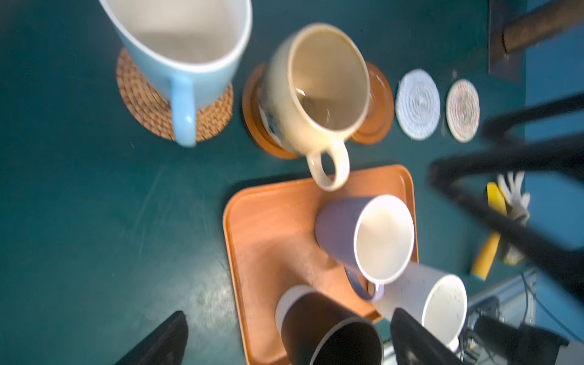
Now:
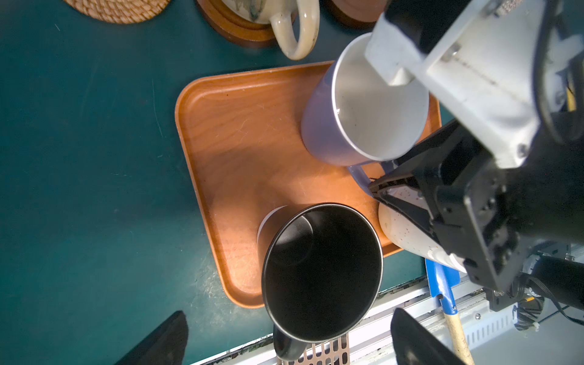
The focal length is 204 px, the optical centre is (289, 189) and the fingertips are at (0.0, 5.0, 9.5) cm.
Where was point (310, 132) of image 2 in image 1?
[324, 234]
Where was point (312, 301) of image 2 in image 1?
out of view
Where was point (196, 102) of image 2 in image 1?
[238, 204]
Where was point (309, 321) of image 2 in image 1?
out of view
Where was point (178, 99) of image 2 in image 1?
[227, 204]
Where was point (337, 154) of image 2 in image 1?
[344, 261]
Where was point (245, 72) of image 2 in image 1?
[279, 184]
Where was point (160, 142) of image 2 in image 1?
[204, 236]
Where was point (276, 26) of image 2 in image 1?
[311, 163]
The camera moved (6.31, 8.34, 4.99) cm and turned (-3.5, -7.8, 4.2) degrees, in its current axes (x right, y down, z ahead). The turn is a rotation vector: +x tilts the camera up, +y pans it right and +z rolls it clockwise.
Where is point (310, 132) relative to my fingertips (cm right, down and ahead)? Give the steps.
In image 1: (324, 234)
Lens distortion: small, but non-square pixels can throw off triangulation
Depth ≈ 19.5 cm
Right of the camera ≈ 2.0 cm
Down from the camera ≈ -5.1 cm
Offset = (right, down, depth) − fingertips = (2.0, -5.1, 19.5) − (0.0, 5.0, 9.5) = (2.0, -10.1, 10.0) cm
Between the fingers? no
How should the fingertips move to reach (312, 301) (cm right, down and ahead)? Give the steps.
In image 1: out of view, so can't triangulate
Depth ≈ 16.5 cm
Right of the camera ≈ 1.9 cm
Down from the camera ≈ 8.5 cm
Offset = (right, down, depth) − fingertips = (1.9, 8.5, 16.5) − (0.0, 5.0, 9.5) = (1.9, 3.5, 7.0) cm
Between the fingers? no
